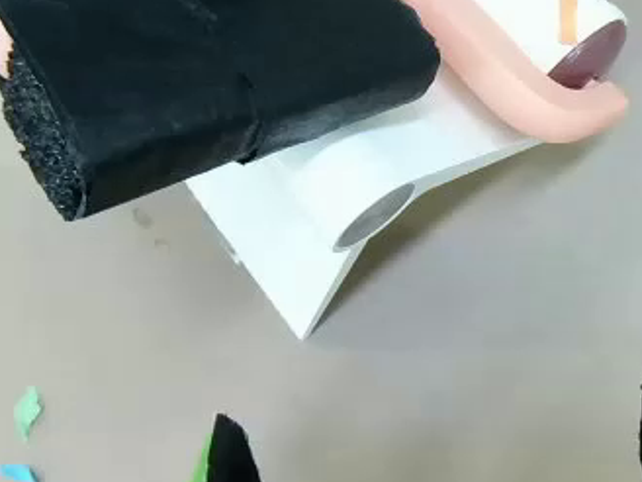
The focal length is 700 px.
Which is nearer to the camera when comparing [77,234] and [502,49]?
[502,49]

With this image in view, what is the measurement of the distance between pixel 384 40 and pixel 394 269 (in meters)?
0.112

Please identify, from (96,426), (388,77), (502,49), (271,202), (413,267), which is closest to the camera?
(388,77)

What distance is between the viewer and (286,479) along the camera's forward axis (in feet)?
0.809

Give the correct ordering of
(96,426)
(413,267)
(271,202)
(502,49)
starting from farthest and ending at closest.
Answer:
(96,426) → (413,267) → (271,202) → (502,49)

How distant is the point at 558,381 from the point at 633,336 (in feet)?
0.097

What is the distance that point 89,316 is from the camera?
0.903 ft

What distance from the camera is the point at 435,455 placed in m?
0.233

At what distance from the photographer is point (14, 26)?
113 mm

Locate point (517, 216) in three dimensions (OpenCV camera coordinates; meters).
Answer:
(0.066, -0.008, 0.232)

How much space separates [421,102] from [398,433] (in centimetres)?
12.1

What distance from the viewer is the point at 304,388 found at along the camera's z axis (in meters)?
0.248

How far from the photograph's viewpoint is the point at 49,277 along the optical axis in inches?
11.12

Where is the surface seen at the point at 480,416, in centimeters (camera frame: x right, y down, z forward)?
(5.3, 6.0, 23.0)

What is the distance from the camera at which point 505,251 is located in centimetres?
23.2

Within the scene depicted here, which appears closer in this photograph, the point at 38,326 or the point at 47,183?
the point at 47,183

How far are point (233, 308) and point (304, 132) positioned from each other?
13.0 cm

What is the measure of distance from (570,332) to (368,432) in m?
0.078

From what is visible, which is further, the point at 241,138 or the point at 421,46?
the point at 421,46

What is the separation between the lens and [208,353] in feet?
0.850

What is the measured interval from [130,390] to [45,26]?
18.1 cm

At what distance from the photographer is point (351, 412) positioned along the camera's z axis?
0.242 metres

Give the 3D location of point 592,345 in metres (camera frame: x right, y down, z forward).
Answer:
(0.090, 0.035, 0.221)
